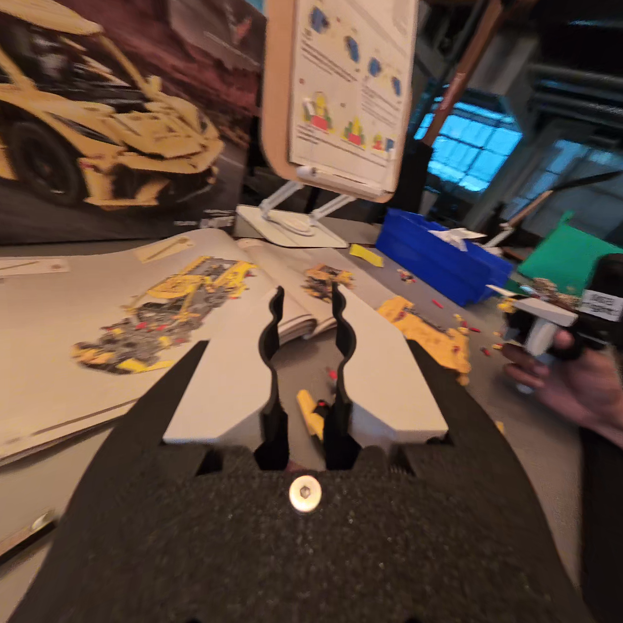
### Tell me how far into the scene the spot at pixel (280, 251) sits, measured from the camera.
43.3 cm

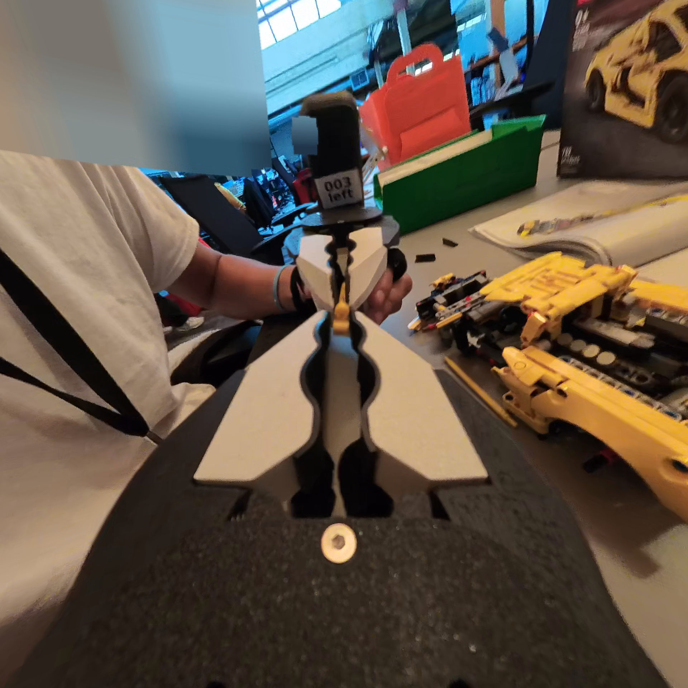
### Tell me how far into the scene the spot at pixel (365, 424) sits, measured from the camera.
7.7 cm

